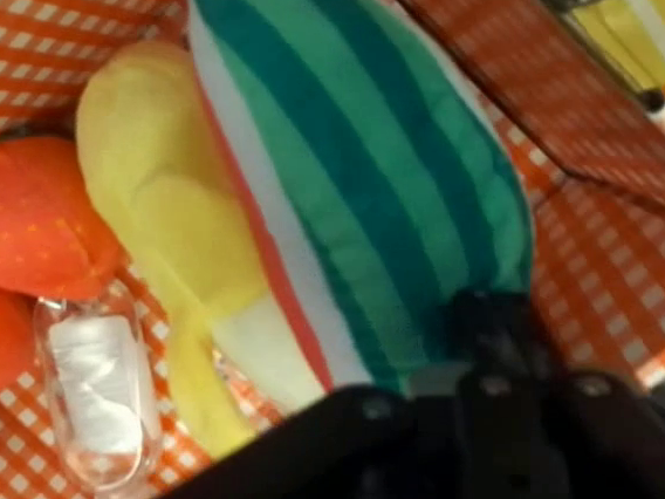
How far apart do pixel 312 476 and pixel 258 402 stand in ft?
0.623

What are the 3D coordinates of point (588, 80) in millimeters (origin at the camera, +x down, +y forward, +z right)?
(-36, 183, 55)

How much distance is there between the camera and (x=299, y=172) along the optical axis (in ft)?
0.536

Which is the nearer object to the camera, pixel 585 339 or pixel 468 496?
pixel 468 496

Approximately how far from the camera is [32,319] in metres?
0.304

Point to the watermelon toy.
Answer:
(354,147)

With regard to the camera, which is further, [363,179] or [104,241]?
[104,241]

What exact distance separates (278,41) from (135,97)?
0.252 ft

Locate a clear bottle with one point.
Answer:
[101,392]

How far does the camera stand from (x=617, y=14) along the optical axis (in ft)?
0.555

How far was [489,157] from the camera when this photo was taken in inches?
6.79

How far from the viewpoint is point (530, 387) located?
0.420ft

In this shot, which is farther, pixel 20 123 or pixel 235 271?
pixel 20 123

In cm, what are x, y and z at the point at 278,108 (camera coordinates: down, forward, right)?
(-2.7, 16.4, -1.0)

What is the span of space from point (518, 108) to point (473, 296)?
0.368 feet

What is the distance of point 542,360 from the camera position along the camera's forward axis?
139mm

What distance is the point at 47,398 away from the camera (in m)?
0.324

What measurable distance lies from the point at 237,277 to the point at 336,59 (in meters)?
0.085

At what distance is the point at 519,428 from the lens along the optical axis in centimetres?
11.3
